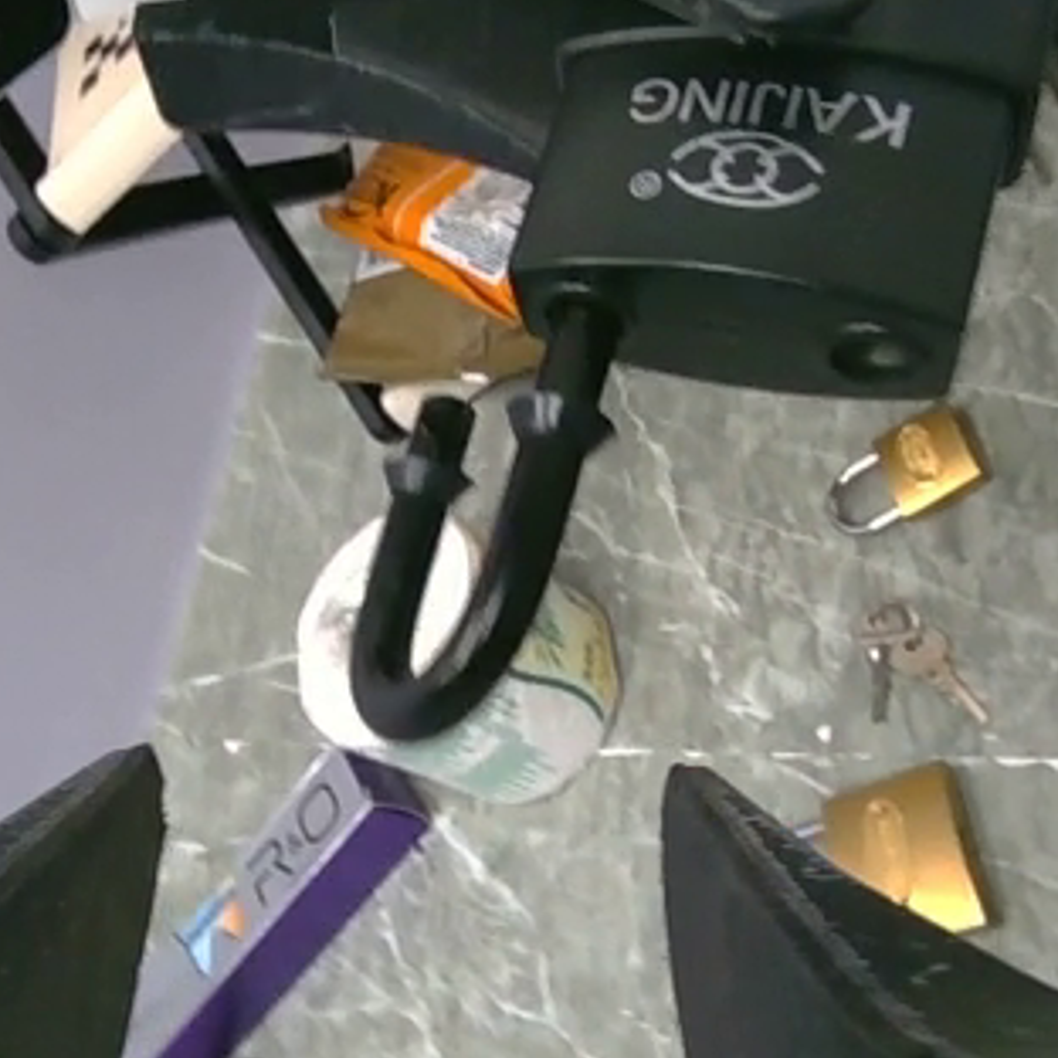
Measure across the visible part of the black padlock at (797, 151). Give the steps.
Actual size ≈ 5.2 cm
Edge pixels: (560, 97), (990, 196)
Size in pixels = √((990 − 560)² + (196 − 97)²) = 441 px
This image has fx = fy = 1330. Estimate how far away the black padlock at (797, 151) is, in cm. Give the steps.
Depth = focal length × actual size ÷ size in pixels = 1330 × 5.2 ÷ 441 = 15.7 cm
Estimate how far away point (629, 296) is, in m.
0.153
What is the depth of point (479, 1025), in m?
0.545
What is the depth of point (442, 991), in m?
0.566
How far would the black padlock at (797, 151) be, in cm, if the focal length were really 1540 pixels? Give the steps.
Depth = focal length × actual size ÷ size in pixels = 1540 × 5.2 ÷ 441 = 18.2 cm
